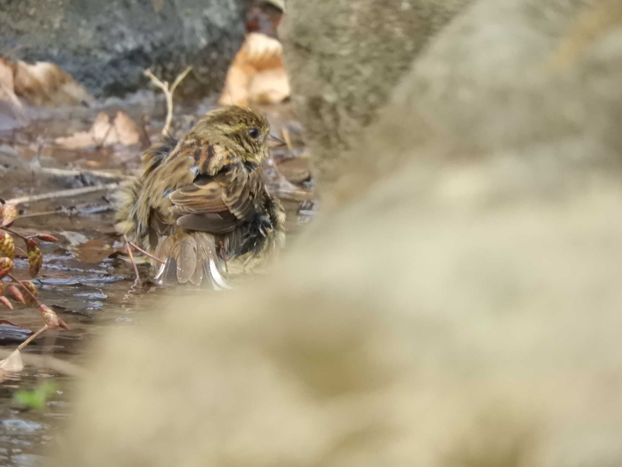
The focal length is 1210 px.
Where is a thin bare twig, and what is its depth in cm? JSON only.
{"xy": [65, 192], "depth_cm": 75.4}
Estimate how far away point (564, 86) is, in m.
0.415
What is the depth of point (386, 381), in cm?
38.2
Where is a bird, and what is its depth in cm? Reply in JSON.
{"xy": [206, 201], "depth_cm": 70.3}
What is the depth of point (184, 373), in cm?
39.5
